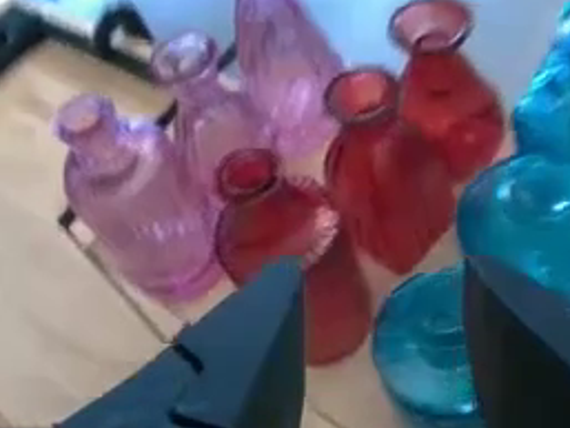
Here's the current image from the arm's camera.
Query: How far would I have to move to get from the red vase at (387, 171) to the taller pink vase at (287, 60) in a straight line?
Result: Estimated: 4.7 in.
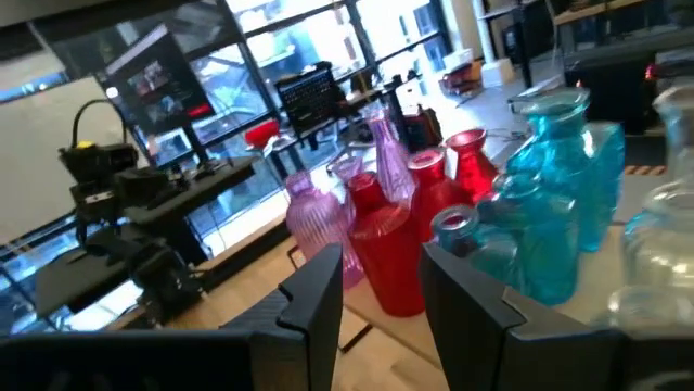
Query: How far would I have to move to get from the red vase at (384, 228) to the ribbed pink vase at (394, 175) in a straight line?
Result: Estimated: 6.1 in.
